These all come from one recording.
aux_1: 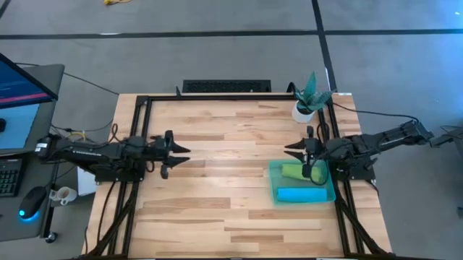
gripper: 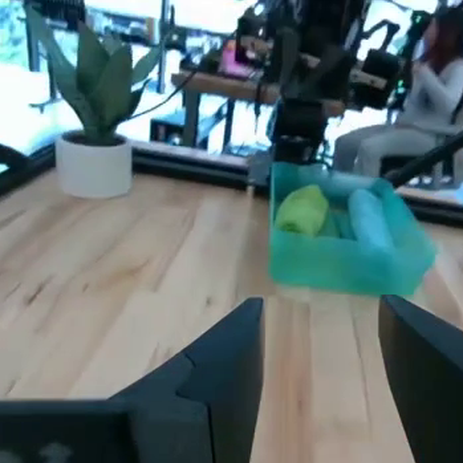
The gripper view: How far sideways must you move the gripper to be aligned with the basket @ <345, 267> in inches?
2.3 inches to the right

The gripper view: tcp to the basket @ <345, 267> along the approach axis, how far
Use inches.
13.0 inches

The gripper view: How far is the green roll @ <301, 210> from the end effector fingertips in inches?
16.9 inches

